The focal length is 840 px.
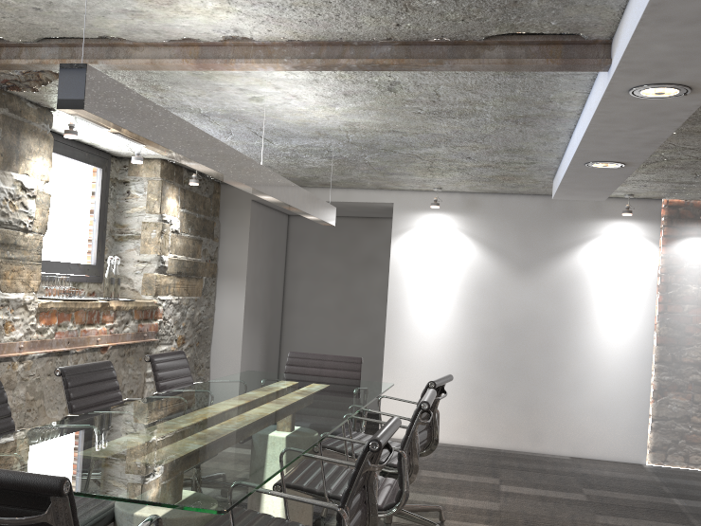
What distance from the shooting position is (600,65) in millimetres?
2956

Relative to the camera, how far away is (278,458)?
2.55m

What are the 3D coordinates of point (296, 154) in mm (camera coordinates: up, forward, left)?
(743, 5738, 367)

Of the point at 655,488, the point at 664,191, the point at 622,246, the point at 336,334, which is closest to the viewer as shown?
the point at 655,488

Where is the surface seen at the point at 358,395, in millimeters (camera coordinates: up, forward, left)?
(-675, 4271, -40)

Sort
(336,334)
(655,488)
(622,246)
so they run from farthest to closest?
(336,334), (622,246), (655,488)

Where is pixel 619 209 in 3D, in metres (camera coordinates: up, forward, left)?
(0.43, 7.03, -2.19)

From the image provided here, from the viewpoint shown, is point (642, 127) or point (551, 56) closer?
point (551, 56)

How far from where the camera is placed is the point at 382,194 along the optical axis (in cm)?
738

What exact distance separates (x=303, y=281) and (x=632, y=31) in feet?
21.6

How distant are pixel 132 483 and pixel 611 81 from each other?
2.06m

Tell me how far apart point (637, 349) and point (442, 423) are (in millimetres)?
1690

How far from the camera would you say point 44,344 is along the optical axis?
4.66 m

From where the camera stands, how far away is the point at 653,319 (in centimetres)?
694

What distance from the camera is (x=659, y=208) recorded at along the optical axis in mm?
6975

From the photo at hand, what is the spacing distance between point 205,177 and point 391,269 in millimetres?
1795

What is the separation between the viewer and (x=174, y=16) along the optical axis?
2924mm

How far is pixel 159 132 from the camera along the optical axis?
2458 mm

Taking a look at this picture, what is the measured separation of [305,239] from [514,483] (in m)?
3.91

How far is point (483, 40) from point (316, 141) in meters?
2.30

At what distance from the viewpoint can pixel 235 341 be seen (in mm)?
7551

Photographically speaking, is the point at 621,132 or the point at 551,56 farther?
the point at 621,132

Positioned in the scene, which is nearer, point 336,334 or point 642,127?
point 642,127
